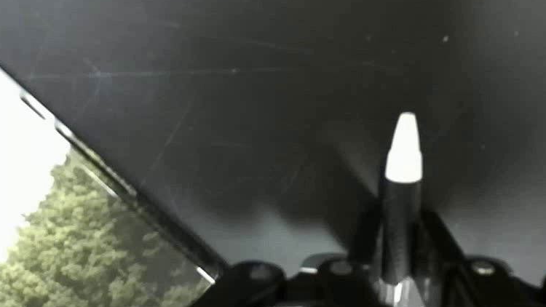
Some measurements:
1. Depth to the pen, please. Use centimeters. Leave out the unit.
15.6
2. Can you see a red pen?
Nope
